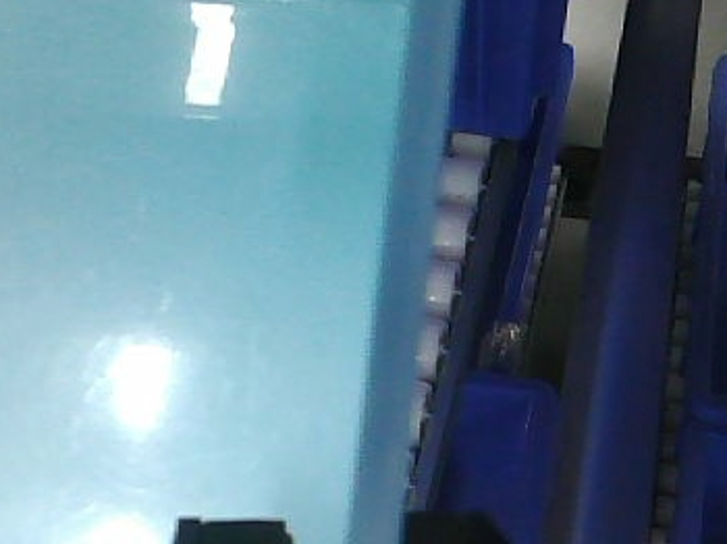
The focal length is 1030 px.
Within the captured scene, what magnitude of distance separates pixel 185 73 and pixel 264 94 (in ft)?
0.06

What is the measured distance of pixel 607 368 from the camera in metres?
0.47

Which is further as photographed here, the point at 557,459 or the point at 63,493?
the point at 557,459

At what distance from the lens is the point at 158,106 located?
0.733 feet

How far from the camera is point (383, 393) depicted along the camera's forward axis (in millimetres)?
123

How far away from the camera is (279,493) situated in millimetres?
210

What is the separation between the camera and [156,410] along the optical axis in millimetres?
212

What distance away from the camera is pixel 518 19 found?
491 millimetres

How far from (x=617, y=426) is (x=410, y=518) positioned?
1.185 ft

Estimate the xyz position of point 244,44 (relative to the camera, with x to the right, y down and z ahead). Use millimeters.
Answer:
(-27, -51, 230)

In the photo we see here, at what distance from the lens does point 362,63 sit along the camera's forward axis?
23.5 centimetres

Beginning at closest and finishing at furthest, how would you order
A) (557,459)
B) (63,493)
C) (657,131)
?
(63,493) < (557,459) < (657,131)

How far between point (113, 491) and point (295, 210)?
7.1 cm

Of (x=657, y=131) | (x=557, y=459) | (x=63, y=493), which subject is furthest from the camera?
(x=657, y=131)

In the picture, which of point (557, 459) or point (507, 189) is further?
point (507, 189)

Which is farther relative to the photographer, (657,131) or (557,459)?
(657,131)

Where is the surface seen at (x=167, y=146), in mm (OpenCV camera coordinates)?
(-42, -27, 221)

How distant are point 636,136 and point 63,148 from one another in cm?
40.4

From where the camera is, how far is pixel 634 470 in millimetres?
448

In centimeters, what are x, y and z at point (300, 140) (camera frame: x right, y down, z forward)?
(-1.4, -2.9, 22.6)

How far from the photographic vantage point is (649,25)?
1.984ft

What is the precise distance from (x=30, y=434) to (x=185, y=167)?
6.5 centimetres
